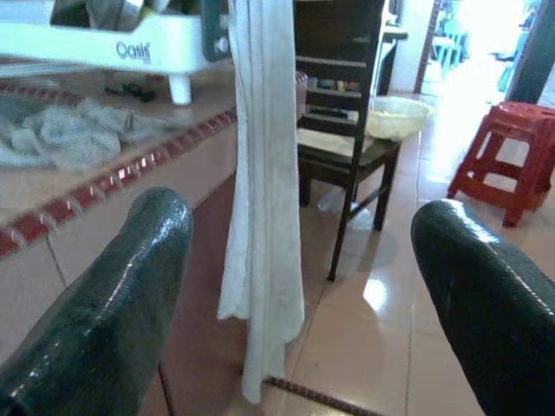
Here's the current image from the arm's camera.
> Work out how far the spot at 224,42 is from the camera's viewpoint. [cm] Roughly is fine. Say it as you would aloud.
Forty-two centimetres.
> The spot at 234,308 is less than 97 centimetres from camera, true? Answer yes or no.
Yes.
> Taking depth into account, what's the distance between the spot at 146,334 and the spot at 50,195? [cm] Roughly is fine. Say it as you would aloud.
Twenty-two centimetres.
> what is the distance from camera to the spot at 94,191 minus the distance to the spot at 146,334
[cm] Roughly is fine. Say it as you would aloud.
Nineteen centimetres.
